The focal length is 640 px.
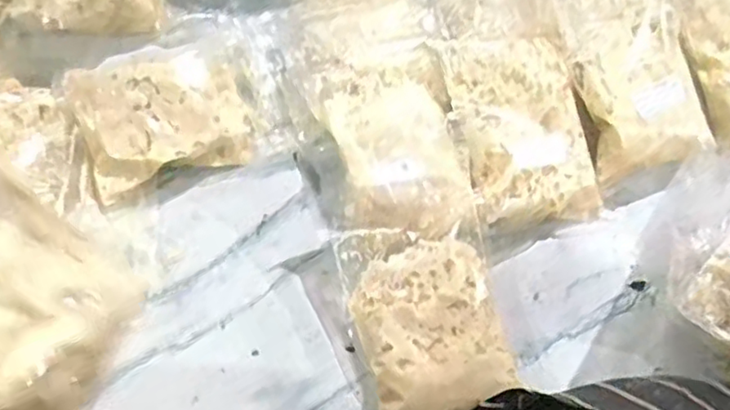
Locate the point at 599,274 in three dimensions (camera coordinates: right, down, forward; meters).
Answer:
(0.210, 0.062, 0.573)

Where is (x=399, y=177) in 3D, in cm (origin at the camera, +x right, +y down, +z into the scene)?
(3.0, -2.4, 55.5)

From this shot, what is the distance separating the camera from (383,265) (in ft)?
1.776

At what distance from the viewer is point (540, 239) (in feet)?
1.907

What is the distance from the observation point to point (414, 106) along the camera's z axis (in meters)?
0.575

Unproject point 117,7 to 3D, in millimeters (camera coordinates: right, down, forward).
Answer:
(-231, -184, 598)

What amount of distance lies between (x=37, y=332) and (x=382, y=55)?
14.52 inches

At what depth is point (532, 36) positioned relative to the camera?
586mm

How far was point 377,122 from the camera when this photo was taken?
1.873 ft

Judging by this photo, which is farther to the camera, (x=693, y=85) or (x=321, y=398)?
(x=693, y=85)

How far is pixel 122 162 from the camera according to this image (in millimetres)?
567

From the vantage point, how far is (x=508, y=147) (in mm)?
556

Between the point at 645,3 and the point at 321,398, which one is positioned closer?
the point at 321,398

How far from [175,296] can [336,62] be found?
0.252 m

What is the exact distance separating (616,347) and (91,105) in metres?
0.511

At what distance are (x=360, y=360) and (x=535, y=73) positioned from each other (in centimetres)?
29.7

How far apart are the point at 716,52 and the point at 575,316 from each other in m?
0.283

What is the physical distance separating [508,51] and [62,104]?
1.339 feet

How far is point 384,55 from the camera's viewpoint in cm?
58.5

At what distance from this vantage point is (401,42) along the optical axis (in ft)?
1.925
